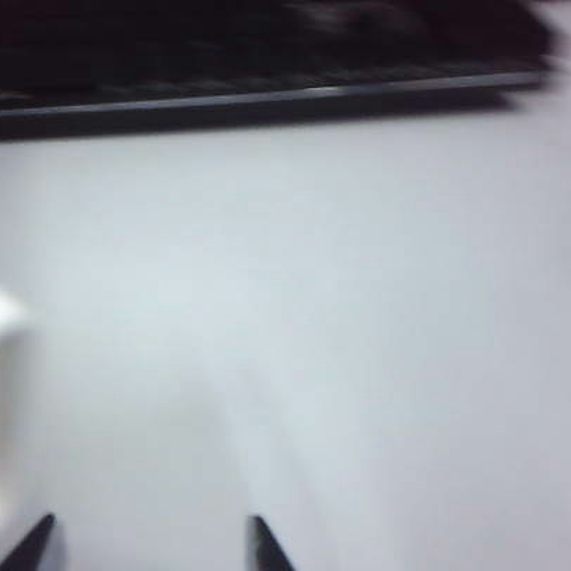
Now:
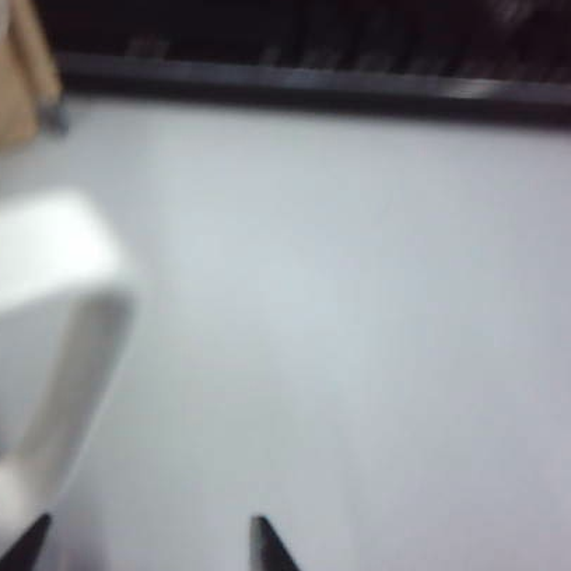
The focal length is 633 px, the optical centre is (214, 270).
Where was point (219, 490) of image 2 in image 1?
[79, 460]
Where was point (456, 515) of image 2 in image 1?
[282, 452]
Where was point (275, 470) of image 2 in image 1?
[127, 438]
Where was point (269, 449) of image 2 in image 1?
[123, 422]
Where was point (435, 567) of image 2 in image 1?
[262, 495]
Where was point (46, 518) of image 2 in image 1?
on the gripper
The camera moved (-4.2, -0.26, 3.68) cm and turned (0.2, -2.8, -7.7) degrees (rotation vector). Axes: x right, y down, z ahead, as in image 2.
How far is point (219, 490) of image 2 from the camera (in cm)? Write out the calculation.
In image 1: (79, 460)
Lens distortion: small
With the camera's turn undone = (79, 460) rotated by (-0.2, 2.8, 7.7) degrees = (87, 443)
Parallax in x = 87 - 219 = -132 px
Pixels from centre = 87 - 214 = -127 px
Depth = (focal length × move right - pixels from centre × move ahead) / parallax = (633 × (-4.2) - (-127) × 3.68) / (-132) = (-2658.6 - (-467.36)) / (-132) = -2191.24 / (-132) = 16.6 cm
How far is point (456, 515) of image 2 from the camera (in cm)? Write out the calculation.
In image 1: (282, 452)
Lens distortion: small
With the camera's turn undone = (282, 452) rotated by (-0.2, 2.8, 7.7) degrees = (288, 465)
Parallax in x = 288 - 456 = -168 px
Pixels from centre = 288 - 214 = 74 px
Depth = (focal length × move right - pixels from centre × move ahead) / parallax = (633 × (-4.2) - 74 × 3.68) / (-168) = (-2658.6 - 272.32) / (-168) = -2930.92 / (-168) = 17.4 cm
